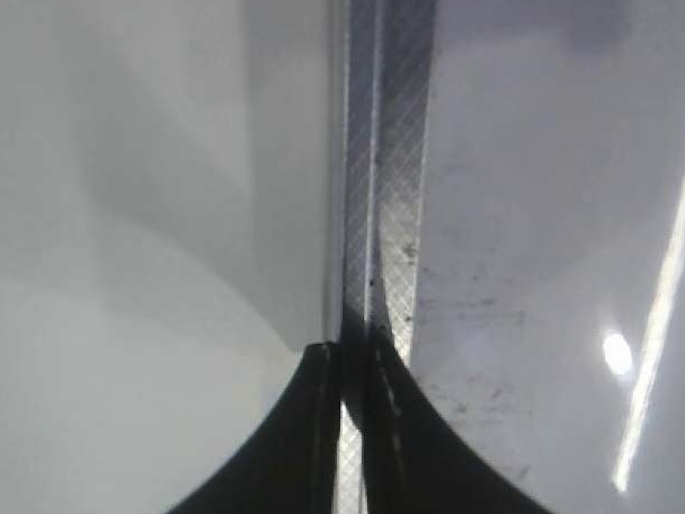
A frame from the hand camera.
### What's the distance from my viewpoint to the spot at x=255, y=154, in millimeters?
The camera is 106 mm from the spot at x=255, y=154.

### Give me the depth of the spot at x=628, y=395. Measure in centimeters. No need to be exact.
I'd estimate 14 cm.

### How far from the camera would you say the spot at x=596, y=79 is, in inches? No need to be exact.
Depth: 4 in.

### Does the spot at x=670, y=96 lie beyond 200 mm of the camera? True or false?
False

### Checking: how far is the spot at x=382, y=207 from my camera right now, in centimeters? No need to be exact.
I'd say 11 cm.

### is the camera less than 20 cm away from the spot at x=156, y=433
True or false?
True

